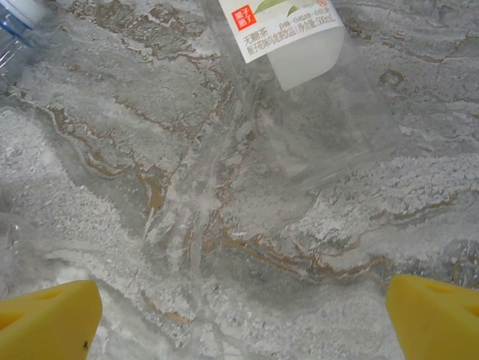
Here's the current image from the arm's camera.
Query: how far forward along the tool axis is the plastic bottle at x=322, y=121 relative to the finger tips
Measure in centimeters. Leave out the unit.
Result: 12.5
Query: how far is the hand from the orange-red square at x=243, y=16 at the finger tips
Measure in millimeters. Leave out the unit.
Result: 141
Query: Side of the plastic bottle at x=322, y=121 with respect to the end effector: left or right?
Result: right
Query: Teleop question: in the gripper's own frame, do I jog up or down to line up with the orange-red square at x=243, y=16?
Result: up
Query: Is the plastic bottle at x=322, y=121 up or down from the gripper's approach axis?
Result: up
